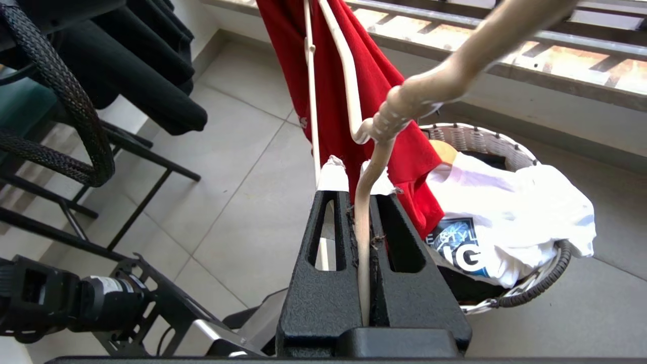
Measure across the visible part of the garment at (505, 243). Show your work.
Physical span ≈ 19.3 cm
Endpoints: (500, 285), (516, 171)
Span in the image = sqrt((516 - 500)^2 + (285 - 171)^2) = 115 px
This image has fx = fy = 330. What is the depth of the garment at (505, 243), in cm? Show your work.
Distance from the camera = focal length * physical span / span in the image = 330 * 19.3 / 115 = 55.4 cm
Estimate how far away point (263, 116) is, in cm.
132.9
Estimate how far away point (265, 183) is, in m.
1.197
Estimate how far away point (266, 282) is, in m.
1.044
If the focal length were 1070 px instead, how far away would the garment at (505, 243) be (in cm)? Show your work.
Distance from the camera = focal length * physical span / span in the image = 1070 * 19.3 / 115 = 179.6 cm
